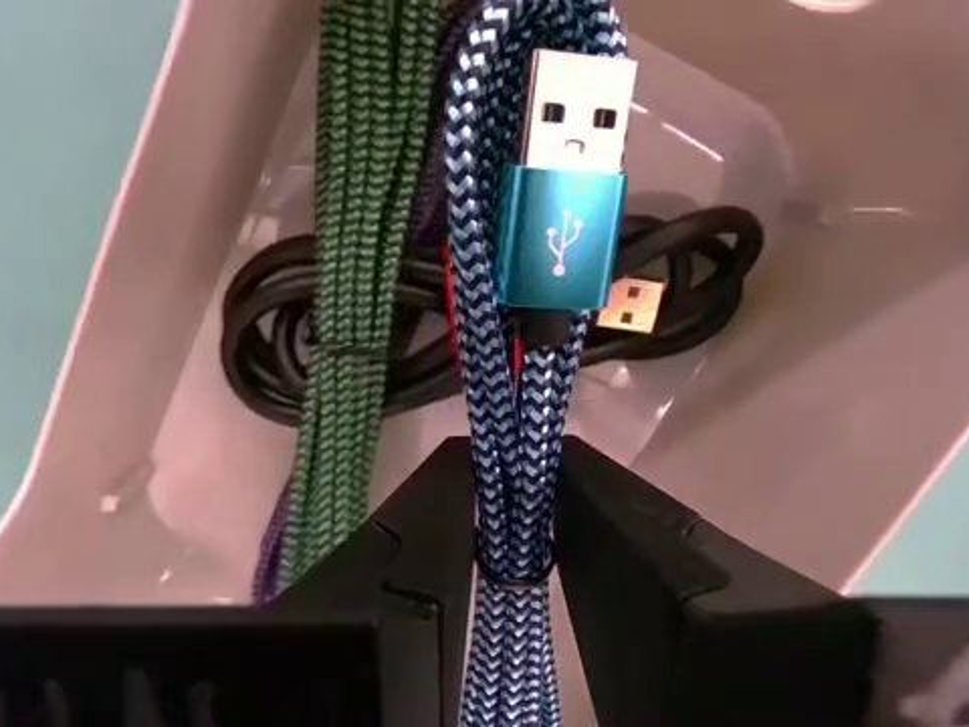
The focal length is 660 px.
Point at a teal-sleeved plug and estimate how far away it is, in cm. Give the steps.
Pixel: (568, 182)
Edges: (550, 309), (578, 54)
Size in the image = sqrt((578 - 550)**2 + (309 - 54)**2) = 257 px
Actual size ~ 3.2 cm
Distance = focal length * actual size / size in the image = 660 * 3.2 / 257 = 8.2 cm
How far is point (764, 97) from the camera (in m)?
0.147
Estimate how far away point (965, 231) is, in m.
0.110
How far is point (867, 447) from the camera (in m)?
0.113
